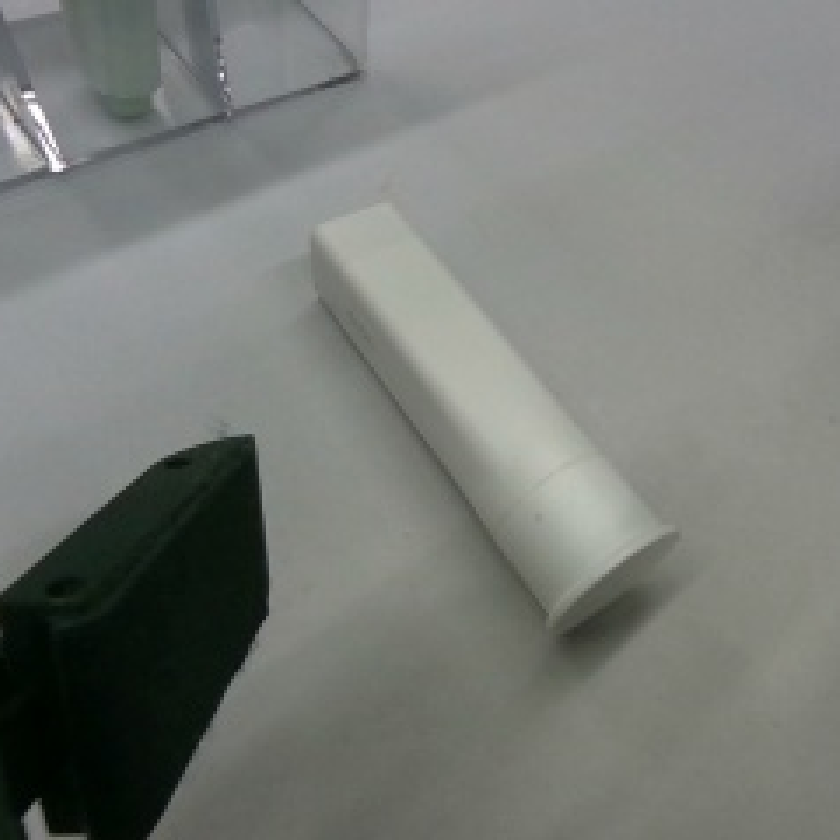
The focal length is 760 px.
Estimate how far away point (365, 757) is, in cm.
11.9
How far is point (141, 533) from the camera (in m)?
0.068
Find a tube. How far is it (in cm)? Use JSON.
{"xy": [481, 400], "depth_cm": 13.1}
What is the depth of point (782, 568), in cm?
14.8
